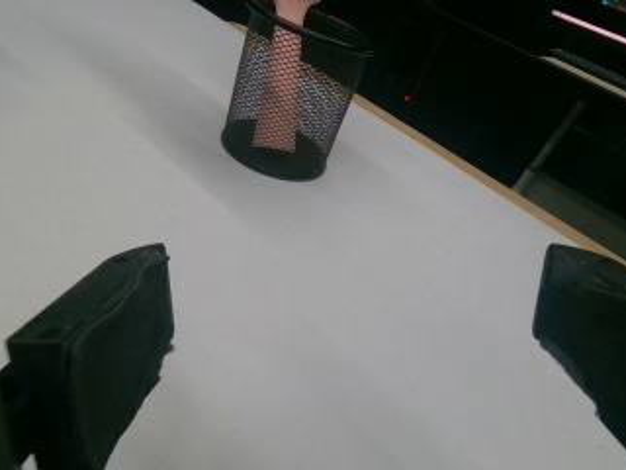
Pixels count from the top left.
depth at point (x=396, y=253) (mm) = 275
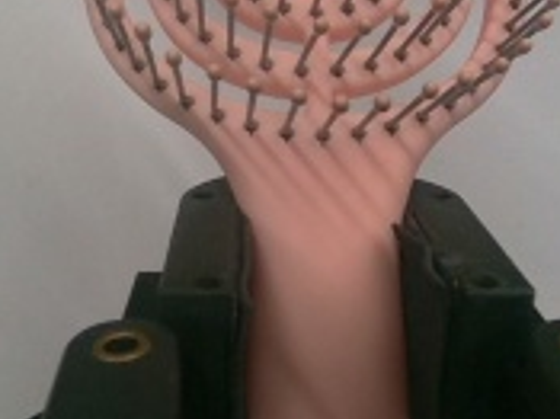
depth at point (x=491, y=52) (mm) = 90
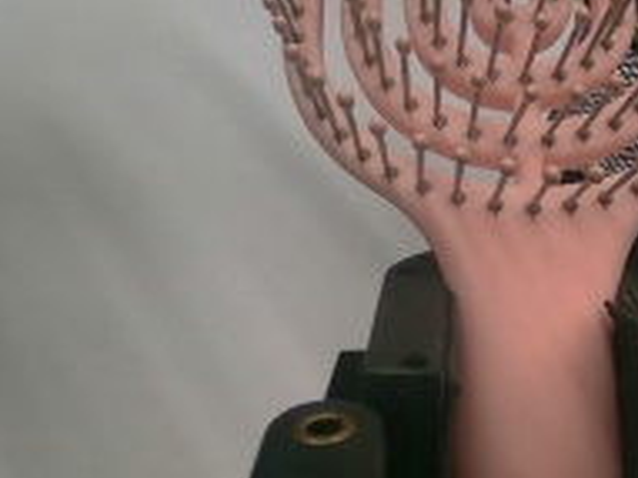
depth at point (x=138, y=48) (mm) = 352
